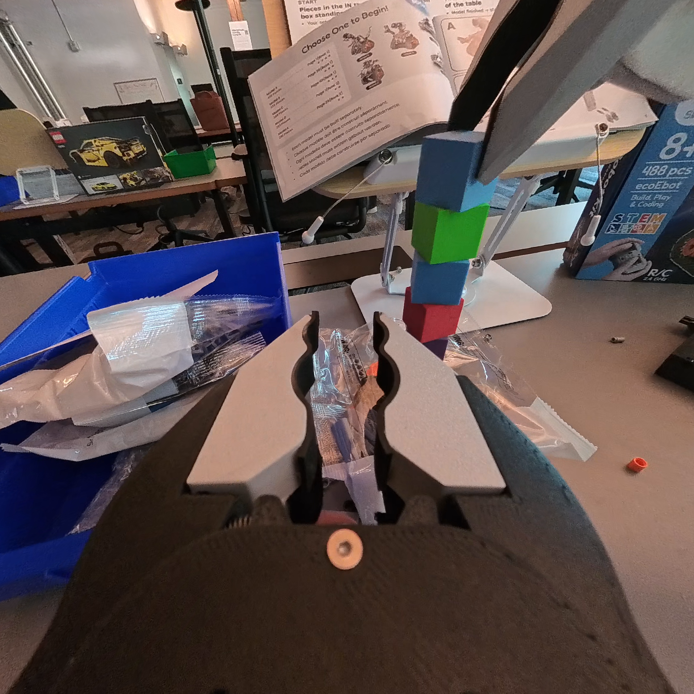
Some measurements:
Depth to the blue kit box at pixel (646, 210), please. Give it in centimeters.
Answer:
Its depth is about 32.4 cm.
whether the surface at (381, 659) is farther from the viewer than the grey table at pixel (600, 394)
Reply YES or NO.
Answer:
NO
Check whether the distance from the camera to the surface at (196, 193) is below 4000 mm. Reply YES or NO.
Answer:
YES
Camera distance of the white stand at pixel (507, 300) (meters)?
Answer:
Maybe 0.371 m.
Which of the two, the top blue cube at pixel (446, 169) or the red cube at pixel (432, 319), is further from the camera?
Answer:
The red cube sits farther back.
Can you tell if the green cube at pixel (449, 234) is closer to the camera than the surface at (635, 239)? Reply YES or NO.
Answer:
YES
